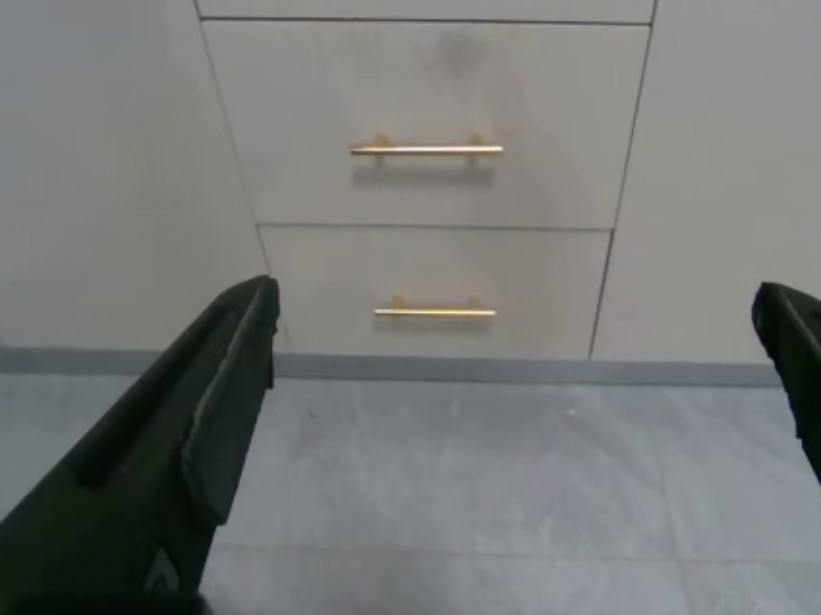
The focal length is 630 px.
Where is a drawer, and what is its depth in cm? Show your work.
Location: (329, 84)
Edge pixels: (233, 122), (631, 127)
Apparent size = √((631 − 233)² + (127 − 122)²) = 398 px
Actual size ≈ 38.8 cm
Distance = focal length × actual size ÷ apparent size = 630 × 38.8 ÷ 398 = 61.4 cm
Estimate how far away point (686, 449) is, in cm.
84.3
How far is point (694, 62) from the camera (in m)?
0.565
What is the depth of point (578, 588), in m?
0.711
